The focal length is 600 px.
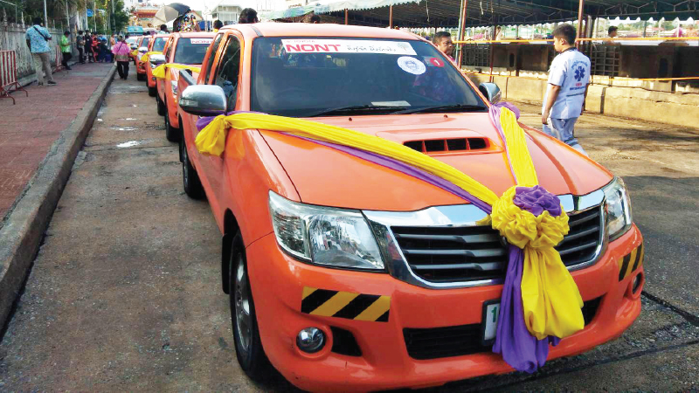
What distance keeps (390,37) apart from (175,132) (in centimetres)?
602

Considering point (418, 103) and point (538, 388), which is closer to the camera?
point (538, 388)

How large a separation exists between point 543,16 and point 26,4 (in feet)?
86.0

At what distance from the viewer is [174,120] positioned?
29.1 feet

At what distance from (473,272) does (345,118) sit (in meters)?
1.35

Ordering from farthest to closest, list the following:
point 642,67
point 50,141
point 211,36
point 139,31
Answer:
point 139,31, point 642,67, point 211,36, point 50,141

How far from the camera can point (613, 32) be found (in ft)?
58.3

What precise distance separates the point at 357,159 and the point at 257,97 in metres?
1.04

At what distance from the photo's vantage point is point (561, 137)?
21.1ft

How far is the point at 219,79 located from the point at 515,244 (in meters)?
2.77

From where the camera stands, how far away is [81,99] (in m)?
14.1

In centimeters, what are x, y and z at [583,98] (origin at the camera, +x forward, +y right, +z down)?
(638, 247, -104)

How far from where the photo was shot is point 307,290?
2295mm

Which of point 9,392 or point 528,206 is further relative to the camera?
point 9,392

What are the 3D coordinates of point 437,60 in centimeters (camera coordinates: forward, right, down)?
(414, 60, -93)

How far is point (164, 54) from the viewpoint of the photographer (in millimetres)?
11797

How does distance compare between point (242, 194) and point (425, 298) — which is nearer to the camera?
point (425, 298)

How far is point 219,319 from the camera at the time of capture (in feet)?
11.9

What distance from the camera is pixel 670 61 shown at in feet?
47.4

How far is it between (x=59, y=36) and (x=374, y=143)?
113 ft

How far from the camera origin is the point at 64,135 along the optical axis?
890 cm

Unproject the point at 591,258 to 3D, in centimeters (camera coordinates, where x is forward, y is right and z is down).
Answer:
(257, 103, 26)

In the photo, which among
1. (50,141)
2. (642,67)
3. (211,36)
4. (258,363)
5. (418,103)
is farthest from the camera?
(642,67)
